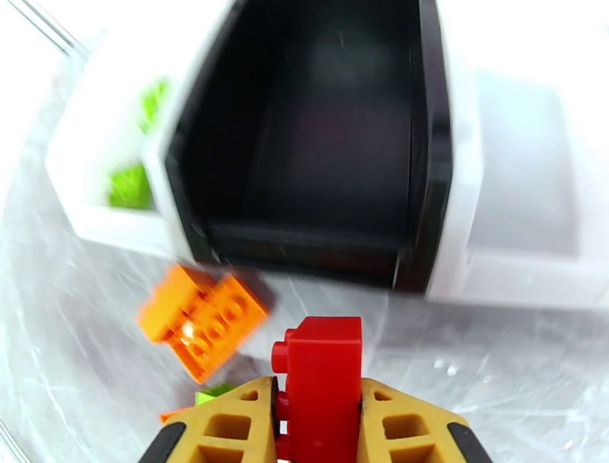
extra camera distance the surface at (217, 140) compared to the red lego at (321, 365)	8.1 cm
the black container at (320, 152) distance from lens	19.6 cm
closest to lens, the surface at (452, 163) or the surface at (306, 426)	the surface at (306, 426)
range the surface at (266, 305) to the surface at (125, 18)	48.3 cm
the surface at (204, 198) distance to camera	15.1 cm
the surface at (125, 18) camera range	33.4 cm
